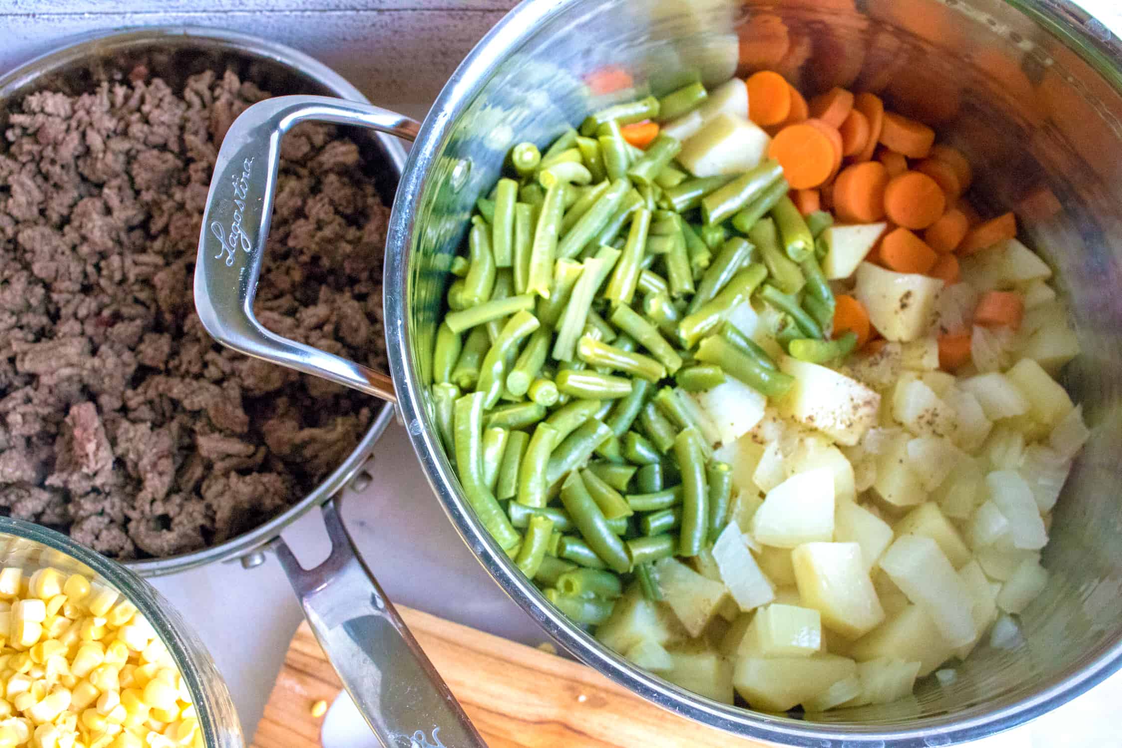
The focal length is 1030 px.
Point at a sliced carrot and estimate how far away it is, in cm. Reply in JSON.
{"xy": [802, 155], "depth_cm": 39.2}
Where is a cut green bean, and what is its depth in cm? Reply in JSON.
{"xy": [474, 470], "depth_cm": 32.9}
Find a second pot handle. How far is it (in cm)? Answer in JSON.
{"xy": [252, 232], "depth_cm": 30.7}
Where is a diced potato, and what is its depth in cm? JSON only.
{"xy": [788, 678], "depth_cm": 33.1}
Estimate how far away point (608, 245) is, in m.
0.368
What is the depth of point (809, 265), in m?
0.386
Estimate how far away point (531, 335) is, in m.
0.362
